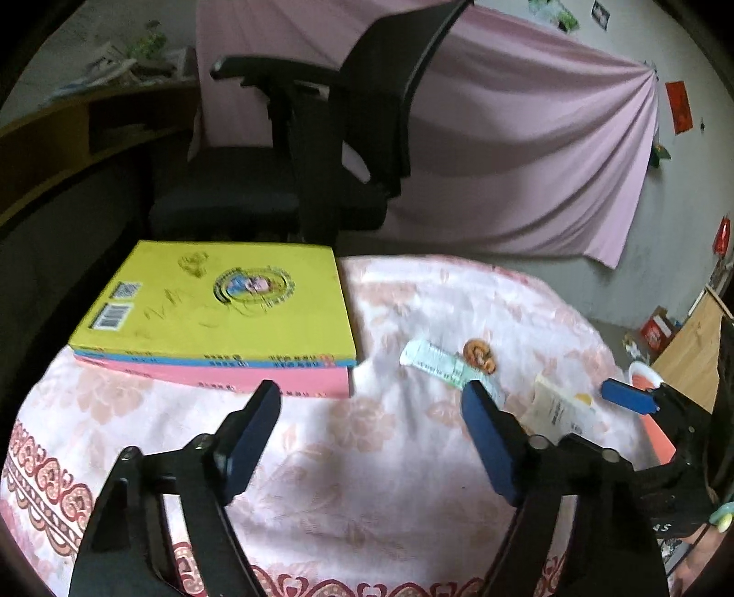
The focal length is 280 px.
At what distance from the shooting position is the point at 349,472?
0.120 metres

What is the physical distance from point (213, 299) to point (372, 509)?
0.164 m

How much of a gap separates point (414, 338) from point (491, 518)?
0.427 ft

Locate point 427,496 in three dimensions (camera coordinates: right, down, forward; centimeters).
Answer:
(2.9, 9.2, 11.6)

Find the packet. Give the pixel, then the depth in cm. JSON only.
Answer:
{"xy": [557, 409], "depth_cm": 17.1}

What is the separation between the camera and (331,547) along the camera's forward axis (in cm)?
8.9

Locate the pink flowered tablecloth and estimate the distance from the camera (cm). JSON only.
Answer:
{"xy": [403, 496], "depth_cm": 11.4}

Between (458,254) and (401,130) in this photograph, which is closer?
(401,130)

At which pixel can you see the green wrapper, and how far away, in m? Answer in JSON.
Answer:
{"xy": [436, 363], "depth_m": 0.183}

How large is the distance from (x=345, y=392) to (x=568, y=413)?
0.561ft

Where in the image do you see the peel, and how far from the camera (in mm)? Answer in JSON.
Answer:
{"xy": [479, 355], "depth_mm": 199}

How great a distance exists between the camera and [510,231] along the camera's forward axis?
977 millimetres

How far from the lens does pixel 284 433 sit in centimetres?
13.0

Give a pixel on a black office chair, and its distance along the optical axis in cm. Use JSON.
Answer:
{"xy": [321, 161], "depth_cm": 31.5}

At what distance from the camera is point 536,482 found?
5.2 cm

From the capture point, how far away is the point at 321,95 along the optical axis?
25.4 centimetres

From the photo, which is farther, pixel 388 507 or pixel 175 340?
pixel 175 340

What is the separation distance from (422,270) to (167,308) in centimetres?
21.0

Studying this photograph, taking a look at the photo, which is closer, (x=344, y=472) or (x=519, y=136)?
(x=344, y=472)

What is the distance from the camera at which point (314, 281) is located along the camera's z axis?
21.5cm

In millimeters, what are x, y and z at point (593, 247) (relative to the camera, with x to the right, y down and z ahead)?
(1105, -307, 1035)

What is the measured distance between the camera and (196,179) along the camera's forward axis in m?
0.402
